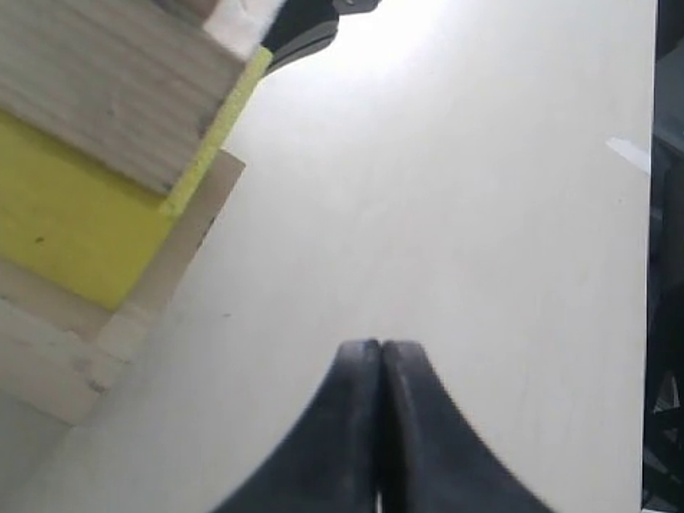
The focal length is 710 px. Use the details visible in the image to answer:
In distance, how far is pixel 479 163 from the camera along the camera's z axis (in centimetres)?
41.8

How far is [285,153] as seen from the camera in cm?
35.3

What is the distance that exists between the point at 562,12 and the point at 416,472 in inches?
20.89

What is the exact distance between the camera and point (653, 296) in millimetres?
462

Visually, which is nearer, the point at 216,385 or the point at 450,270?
the point at 216,385

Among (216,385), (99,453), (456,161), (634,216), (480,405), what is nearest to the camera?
(99,453)

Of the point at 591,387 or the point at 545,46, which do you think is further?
the point at 545,46

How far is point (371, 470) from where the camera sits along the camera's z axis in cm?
8.3

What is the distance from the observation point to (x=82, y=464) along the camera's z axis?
258mm

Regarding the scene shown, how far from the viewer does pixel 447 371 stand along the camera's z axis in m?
0.348

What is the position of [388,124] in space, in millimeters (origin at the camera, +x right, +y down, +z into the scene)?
(26, -75, 396)

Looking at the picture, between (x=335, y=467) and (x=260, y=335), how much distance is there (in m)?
0.231

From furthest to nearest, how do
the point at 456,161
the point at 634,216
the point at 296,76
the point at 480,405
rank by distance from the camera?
1. the point at 634,216
2. the point at 456,161
3. the point at 296,76
4. the point at 480,405

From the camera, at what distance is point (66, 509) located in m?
0.250

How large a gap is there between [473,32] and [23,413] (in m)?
0.356

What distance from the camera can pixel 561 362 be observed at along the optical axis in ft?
1.266

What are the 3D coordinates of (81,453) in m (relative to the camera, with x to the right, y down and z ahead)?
(-0.090, 0.068, 0.259)

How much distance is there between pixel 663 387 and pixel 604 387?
13.0 centimetres

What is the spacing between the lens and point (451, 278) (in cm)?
37.2

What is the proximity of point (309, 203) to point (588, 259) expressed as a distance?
19.0 cm

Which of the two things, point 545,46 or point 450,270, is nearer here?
point 450,270

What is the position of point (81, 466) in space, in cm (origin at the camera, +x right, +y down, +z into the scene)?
(-8.9, 7.2, 25.7)

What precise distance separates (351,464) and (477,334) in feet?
0.961
